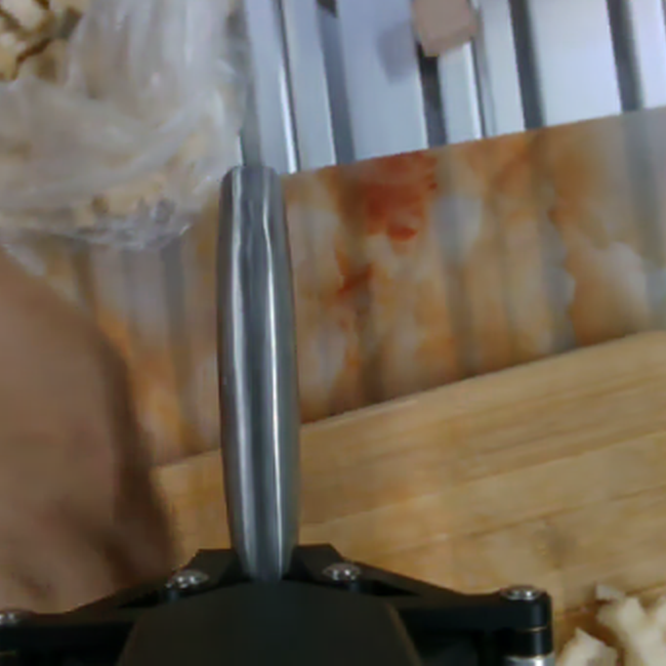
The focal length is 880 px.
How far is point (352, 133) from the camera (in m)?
0.382
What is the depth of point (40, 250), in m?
0.386
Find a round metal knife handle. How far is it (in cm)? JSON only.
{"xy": [258, 393], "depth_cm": 15.3}
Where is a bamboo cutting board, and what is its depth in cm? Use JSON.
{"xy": [532, 477], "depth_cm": 35.0}
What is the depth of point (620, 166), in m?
0.368
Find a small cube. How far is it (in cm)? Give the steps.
Position in the image: (446, 22)
Edge pixels: (416, 31), (471, 9)
Apparent size = sqrt((471 - 416)**2 + (31 - 9)**2) = 59 px
Real size ~ 2.3 cm
Depth = focal length * real size / apparent size = 880 * 2.3 / 59 = 34.3 cm
